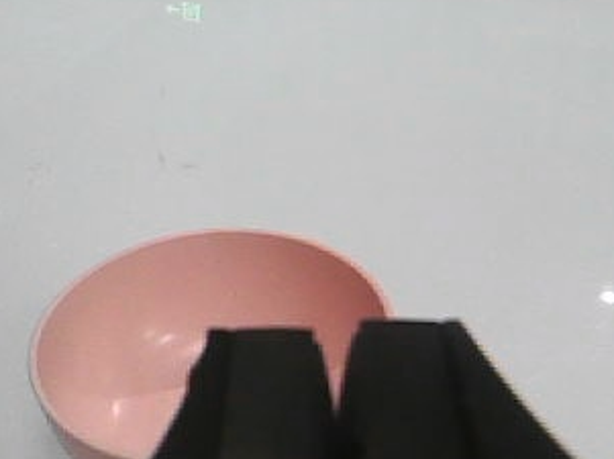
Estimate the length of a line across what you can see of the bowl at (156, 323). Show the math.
Actual size ≈ 13.0 cm
Opposite edges: (44, 408), (358, 267)
Size in the image = sqrt((358 - 44)^2 + (408 - 267)^2) = 344 px
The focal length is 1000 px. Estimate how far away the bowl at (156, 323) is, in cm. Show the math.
Depth = focal length * actual size / size in the image = 1000 * 13.0 / 344 = 37.8 cm
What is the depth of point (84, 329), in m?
0.39
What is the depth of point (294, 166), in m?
0.59
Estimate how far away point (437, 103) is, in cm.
66.3
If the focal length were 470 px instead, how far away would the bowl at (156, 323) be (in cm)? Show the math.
Depth = focal length * actual size / size in the image = 470 * 13.0 / 344 = 17.8 cm
